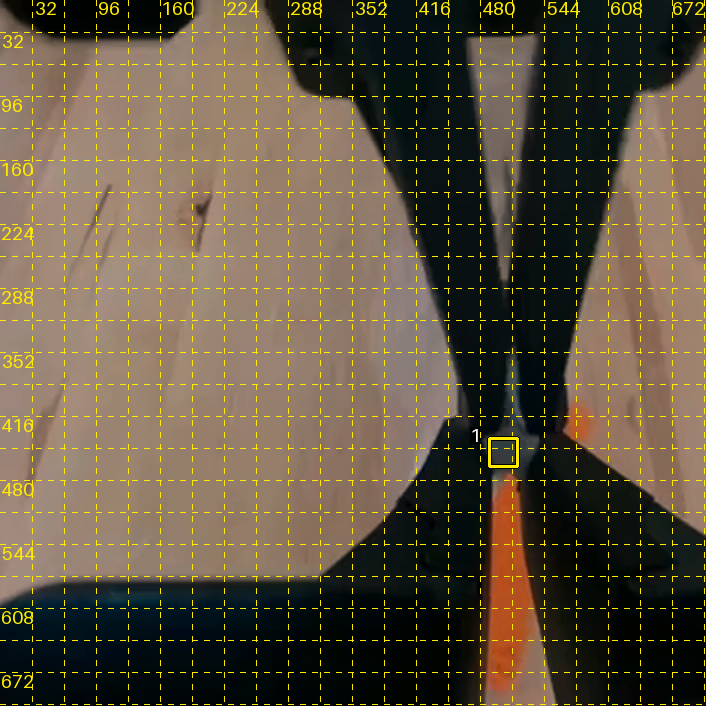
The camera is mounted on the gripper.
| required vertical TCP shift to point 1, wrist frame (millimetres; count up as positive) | 8 |
